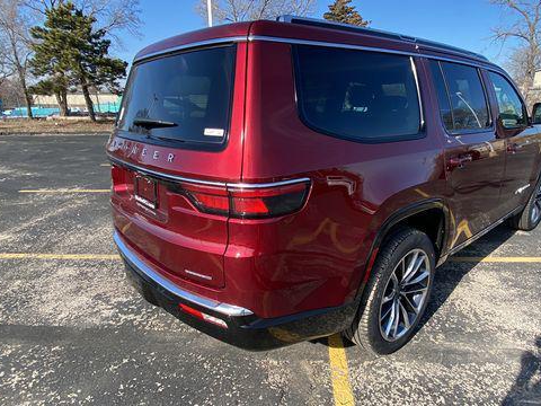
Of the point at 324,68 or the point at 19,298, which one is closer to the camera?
the point at 324,68

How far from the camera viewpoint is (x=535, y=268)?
372 cm

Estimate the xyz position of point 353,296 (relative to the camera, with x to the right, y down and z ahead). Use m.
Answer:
(0.46, 0.52, 2.09)

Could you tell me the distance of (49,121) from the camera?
29.4 m

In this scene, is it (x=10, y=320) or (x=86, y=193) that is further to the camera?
(x=86, y=193)

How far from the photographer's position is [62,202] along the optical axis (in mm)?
6501

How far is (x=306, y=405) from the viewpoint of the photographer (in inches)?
85.3

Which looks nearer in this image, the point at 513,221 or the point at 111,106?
the point at 513,221

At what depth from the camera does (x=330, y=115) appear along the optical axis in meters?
1.92

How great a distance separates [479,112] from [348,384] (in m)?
2.38

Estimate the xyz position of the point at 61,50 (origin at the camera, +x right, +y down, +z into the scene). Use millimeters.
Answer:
(-13578, -9953, 25571)

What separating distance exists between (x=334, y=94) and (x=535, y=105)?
3534 millimetres

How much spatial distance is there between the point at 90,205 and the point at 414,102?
5.42 metres

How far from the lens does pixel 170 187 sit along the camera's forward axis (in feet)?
6.38

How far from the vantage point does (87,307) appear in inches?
127

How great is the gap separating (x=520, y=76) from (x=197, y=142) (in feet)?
173

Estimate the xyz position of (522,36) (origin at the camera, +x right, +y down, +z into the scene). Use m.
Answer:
(18.24, -12.04, 26.60)

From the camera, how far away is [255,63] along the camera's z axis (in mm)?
1726

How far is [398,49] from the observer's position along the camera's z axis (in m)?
2.39

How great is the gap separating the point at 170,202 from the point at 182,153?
264 millimetres

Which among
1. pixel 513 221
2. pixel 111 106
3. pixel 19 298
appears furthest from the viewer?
pixel 111 106

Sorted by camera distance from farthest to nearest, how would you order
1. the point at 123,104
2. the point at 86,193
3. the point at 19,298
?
the point at 86,193 → the point at 19,298 → the point at 123,104

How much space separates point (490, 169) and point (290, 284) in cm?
227
